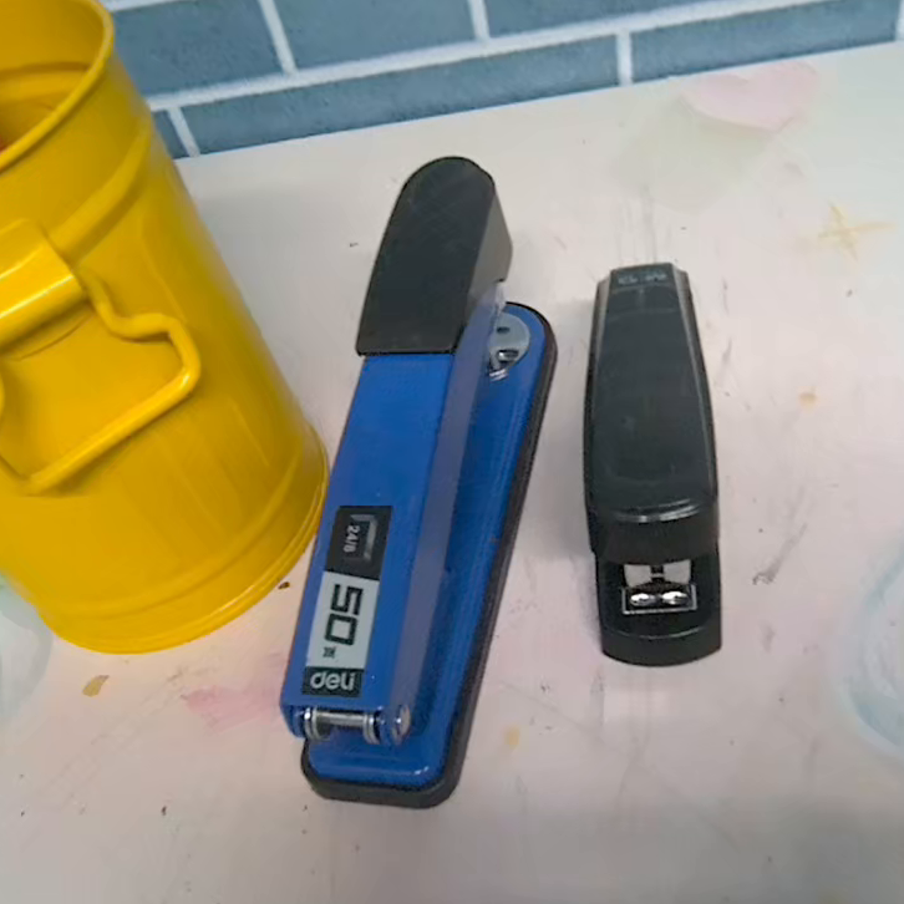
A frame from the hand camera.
Q: To put a marker next to the yellow pen cup at (3, 328) on the side farthest from the blue stapler at (420, 533), should it go on the right or left of the yellow pen cup at (3, 328) in the photo?
A: Left
Q: Dragging the mouse pointer from the blue stapler at (420, 533) to the black stapler at (650, 458) in this image, which way would it move, right or left?
A: Right
Q: Compared with panning right, does panning the camera left carry more or less chance of the yellow pen cup at (3, 328) blocking the middle of the view?
A: More
